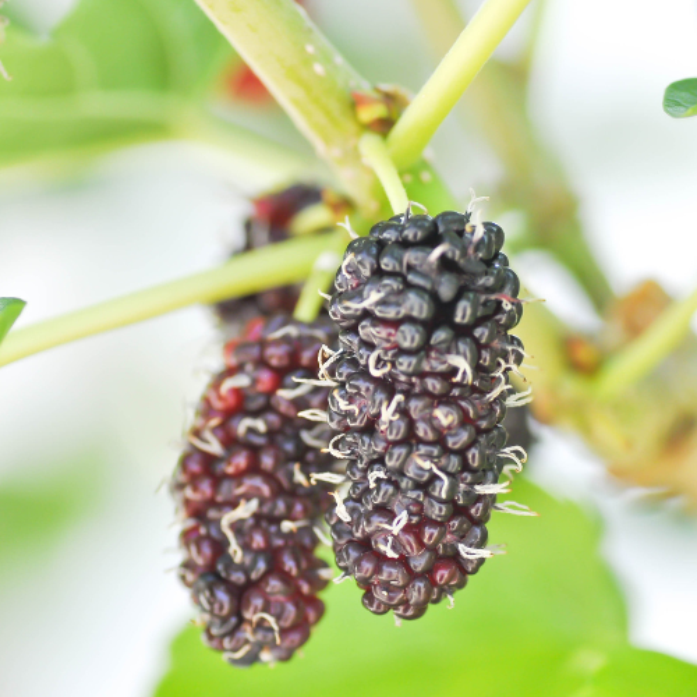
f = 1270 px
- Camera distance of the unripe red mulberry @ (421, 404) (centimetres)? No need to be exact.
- 9 centimetres
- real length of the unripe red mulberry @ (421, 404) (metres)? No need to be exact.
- 0.03 metres
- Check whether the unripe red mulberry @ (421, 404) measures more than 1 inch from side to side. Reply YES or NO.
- NO
